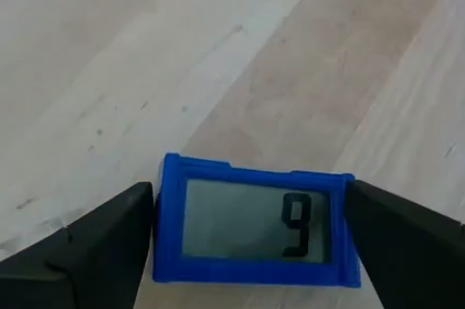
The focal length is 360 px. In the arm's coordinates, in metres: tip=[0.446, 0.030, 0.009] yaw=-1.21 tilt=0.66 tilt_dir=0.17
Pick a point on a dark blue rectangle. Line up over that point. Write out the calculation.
Dark blue rectangle: at (252, 226)
Going straight down, the gripper lands at: (247, 193)
Gap right in the picture: about 0.002 m
Gap up in the picture: about -0.010 m
Picture right, in the arm's axes = (cos(yaw), sin(yaw)) = (cos(-1.21), sin(-1.21)) = (0.353, -0.936)
Picture up, in the arm's axes = (-sin(yaw), cos(yaw)) = (0.936, 0.353)
Move = gap right * picture right + gap up * picture up = 0.002 * (0.353, -0.936) + (-0.010) * (0.936, 0.353) = (-0.009, -0.005) m
Goal = tip + move = (0.446, 0.030) + (-0.009, -0.005) = (0.437, 0.025) m
Distance to move = sqrt((-0.009)^2 + (-0.005)^2) = 0.010 m
Lined up to begin with (within 0.02 m)? 0.010 < 0.02, so yes
